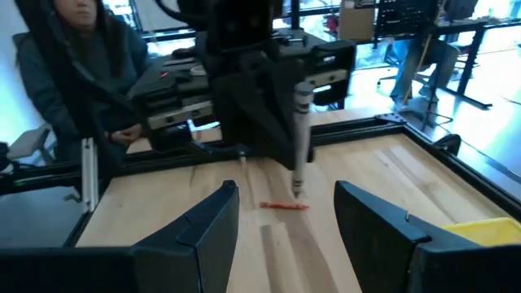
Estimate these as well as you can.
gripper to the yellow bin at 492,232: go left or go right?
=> Should be right.
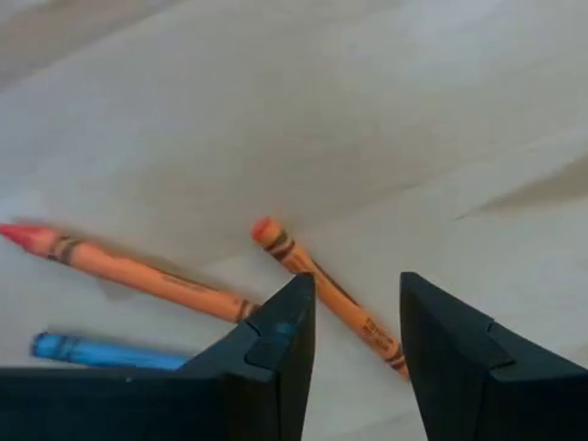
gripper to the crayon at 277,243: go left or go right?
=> Should be left.
